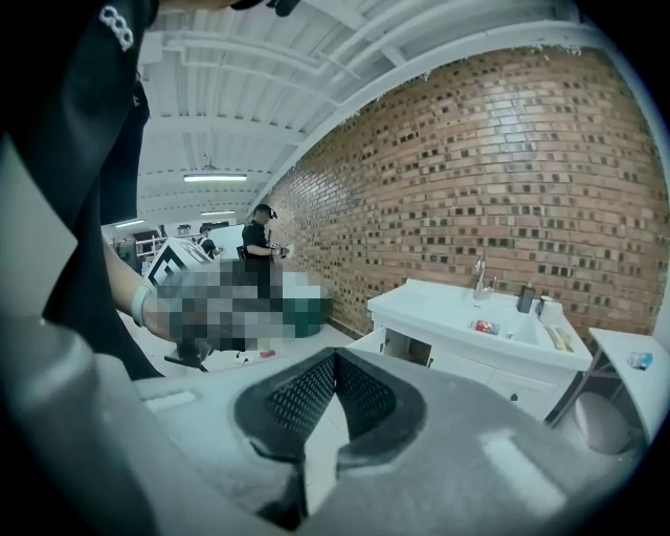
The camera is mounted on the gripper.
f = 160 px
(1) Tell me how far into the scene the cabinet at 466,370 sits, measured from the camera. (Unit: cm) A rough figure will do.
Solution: About 49cm
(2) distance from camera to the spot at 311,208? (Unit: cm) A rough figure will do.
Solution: About 206cm
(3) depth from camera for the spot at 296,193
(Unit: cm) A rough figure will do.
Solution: About 233cm
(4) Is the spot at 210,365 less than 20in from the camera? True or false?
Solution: False
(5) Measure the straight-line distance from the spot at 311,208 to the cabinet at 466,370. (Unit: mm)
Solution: About 2199mm
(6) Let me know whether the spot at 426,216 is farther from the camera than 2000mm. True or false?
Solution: False
